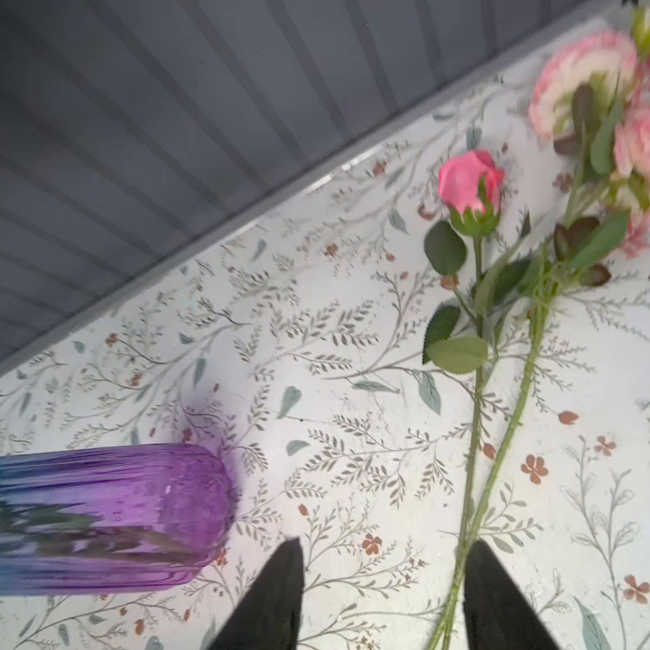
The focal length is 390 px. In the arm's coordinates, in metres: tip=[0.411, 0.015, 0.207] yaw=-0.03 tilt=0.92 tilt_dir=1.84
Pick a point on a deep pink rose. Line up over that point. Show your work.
Deep pink rose: at (467, 168)
Where the gripper would land: (485, 531)
Error right in the image ≈ 0.021 m (measured in the arm's xy plane; from this camera angle, the point appears left of the landing spot)
Error up in the image ≈ 0.242 m
Image right, in the arm's axes = (cos(yaw), sin(yaw)) = (cos(-0.03), sin(-0.03)) = (1.000, -0.030)
Image up, in the arm's axes = (-sin(yaw), cos(yaw)) = (0.030, 1.000)
Move = error right * image right + error up * image up = 0.021 * (1.000, -0.030) + 0.242 * (0.030, 1.000) = (0.028, 0.241) m
Target = tip + move = (0.411, 0.015) + (0.028, 0.241) = (0.439, 0.256) m
Length of the move = sqrt(0.028^2 + 0.241^2) = 0.243 m
Lined up before the move (within 0.02 m)? 0.243 >= 0.02, so no
